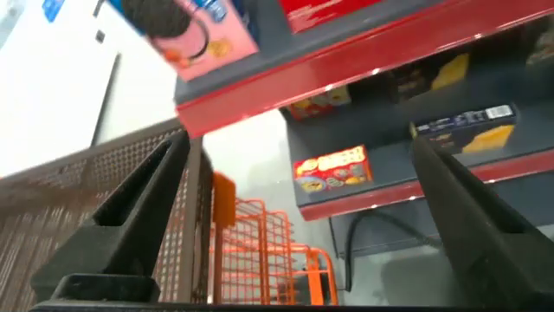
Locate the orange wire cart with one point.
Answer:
[269,259]

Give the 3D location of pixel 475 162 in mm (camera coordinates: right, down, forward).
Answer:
(413, 6, 584)

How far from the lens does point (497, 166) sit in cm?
58.1

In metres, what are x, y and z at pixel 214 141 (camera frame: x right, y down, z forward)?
(-0.363, -0.103, 1.638)

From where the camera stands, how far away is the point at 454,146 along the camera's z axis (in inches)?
22.80

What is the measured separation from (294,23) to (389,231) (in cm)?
92.5

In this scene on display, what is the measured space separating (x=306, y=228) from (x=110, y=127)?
1.740 m

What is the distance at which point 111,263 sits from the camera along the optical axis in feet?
0.237

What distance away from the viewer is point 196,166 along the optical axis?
40.7 centimetres

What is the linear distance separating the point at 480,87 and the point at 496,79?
0.035 meters

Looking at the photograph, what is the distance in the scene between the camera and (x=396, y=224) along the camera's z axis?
100.9cm

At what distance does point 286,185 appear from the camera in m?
1.349

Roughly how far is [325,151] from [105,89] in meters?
2.382

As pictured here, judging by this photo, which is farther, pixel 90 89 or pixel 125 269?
pixel 90 89

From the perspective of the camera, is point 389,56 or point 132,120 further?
point 132,120

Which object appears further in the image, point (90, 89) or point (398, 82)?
point (90, 89)

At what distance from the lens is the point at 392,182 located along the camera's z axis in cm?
64.9

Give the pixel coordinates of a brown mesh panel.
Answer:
[70, 199]

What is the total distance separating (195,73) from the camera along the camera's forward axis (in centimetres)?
31.2
